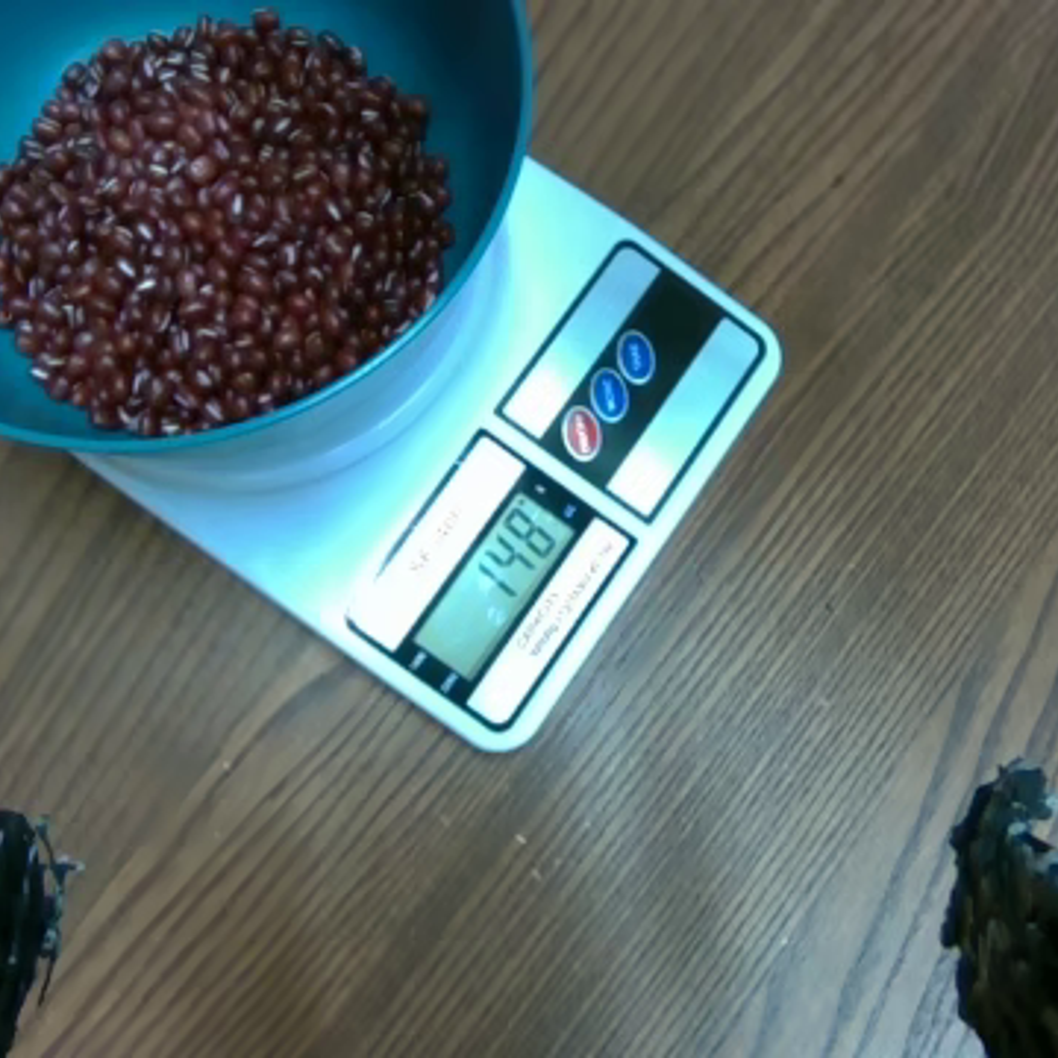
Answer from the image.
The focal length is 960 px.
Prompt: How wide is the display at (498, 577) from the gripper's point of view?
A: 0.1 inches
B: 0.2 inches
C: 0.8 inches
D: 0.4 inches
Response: C

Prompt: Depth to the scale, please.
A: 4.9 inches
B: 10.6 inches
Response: B

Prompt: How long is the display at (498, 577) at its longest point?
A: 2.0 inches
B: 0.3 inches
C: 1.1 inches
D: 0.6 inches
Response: A

